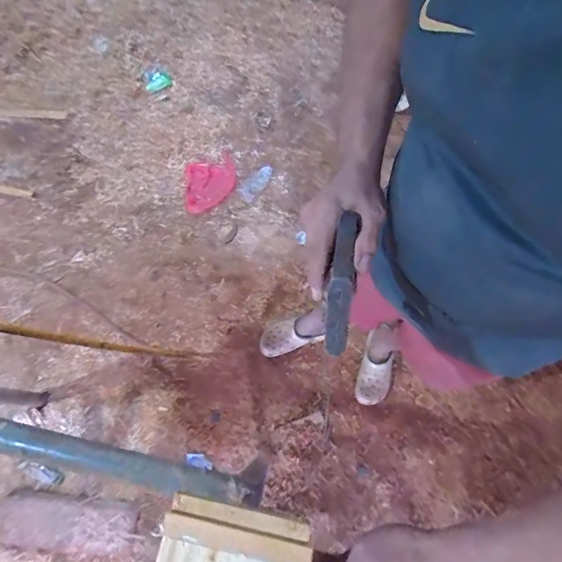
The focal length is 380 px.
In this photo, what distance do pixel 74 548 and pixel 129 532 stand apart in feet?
0.527

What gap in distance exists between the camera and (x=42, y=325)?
4.710 ft

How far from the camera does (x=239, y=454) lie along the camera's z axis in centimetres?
124.7

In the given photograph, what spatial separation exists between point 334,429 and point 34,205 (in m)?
1.517

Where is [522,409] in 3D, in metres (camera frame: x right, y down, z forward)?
(0.808, 0.430, 1.273)

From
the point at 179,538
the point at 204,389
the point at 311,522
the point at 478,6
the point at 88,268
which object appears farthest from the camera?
the point at 88,268

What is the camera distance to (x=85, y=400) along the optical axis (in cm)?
132.8

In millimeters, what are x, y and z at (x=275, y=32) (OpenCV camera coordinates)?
(-29, -1207, 1852)

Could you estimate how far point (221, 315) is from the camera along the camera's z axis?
1.426m

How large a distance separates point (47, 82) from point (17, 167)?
49.7 cm

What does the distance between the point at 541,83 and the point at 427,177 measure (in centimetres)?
11.0

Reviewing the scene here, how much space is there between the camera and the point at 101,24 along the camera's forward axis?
185.7 centimetres

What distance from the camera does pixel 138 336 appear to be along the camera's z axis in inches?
54.95

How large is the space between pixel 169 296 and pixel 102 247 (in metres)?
0.390

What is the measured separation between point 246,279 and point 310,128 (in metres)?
0.742

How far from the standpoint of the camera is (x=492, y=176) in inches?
10.22

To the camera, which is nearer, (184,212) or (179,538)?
(179,538)

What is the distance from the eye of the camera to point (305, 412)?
1.303m

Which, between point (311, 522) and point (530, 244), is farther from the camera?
point (311, 522)

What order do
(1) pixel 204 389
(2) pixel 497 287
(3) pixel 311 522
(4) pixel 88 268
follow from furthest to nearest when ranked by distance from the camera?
(4) pixel 88 268
(1) pixel 204 389
(3) pixel 311 522
(2) pixel 497 287

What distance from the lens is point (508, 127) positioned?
0.759ft

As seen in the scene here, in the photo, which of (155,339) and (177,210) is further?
(177,210)

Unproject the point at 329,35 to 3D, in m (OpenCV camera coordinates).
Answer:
(0.232, -1.171, 1.821)
